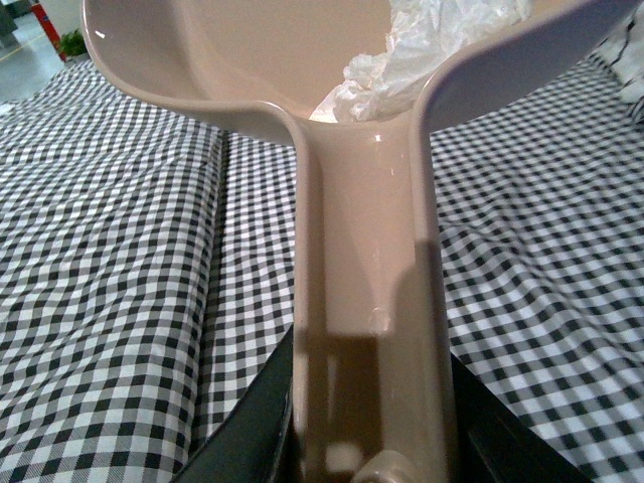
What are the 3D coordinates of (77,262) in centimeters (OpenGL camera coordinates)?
(-27.6, -1.7, -45.2)

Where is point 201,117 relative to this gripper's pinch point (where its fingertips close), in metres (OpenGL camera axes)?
(-0.041, 0.056, -0.005)

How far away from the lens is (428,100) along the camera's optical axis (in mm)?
85

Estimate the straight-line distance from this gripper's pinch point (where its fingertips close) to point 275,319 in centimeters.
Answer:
35.1

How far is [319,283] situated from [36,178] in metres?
0.723

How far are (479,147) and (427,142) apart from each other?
0.605 m

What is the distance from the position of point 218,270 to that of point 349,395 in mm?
470

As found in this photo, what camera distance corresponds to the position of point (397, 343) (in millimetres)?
78

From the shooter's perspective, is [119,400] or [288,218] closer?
[119,400]

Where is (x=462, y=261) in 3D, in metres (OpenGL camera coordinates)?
(0.157, -0.015, -0.446)

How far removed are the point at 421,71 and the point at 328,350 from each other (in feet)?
0.289

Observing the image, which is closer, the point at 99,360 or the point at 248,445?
the point at 248,445

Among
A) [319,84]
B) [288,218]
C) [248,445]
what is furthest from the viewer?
[288,218]

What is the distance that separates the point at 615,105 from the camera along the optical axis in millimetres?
650

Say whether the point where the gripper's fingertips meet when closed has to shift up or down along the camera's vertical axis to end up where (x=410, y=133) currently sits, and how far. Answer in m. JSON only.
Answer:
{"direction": "up", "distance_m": 0.046}

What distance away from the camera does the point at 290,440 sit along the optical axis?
68mm

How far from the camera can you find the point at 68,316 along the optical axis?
404 millimetres

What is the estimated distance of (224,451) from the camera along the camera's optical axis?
61 millimetres

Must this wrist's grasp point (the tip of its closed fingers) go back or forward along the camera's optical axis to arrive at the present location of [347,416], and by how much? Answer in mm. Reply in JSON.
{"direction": "back", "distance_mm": 26}

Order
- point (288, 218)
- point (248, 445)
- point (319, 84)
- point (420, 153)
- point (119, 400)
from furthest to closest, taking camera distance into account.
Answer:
point (288, 218)
point (119, 400)
point (319, 84)
point (420, 153)
point (248, 445)

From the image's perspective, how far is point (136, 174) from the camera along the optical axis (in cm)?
60.6

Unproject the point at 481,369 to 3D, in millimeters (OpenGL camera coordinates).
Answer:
(141, -107, -350)

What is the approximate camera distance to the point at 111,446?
0.908ft

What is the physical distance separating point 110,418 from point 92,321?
12.8 cm

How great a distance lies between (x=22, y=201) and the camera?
0.574 metres

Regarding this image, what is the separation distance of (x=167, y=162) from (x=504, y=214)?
0.495 m

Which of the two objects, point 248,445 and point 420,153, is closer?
point 248,445
